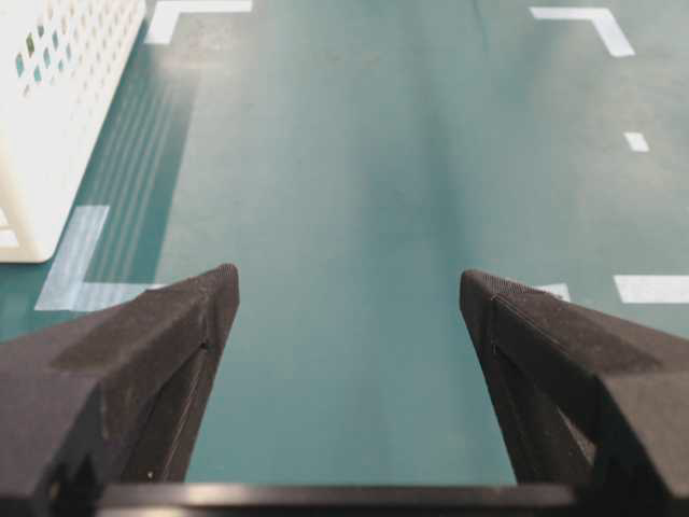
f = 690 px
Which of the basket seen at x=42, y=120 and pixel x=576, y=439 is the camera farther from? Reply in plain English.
The basket seen at x=42, y=120, by depth.
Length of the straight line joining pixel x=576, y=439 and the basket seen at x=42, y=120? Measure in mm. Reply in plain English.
roughly 285 millimetres
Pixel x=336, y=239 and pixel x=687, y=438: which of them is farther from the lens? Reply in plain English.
Pixel x=336, y=239 is further away.
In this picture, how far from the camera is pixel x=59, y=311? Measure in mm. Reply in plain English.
The camera is 323 millimetres from pixel x=59, y=311.
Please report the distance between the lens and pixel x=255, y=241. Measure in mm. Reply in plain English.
It's about 359 millimetres away.
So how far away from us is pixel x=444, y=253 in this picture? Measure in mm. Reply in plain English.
About 358 millimetres.
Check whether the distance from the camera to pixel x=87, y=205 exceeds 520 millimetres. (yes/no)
No
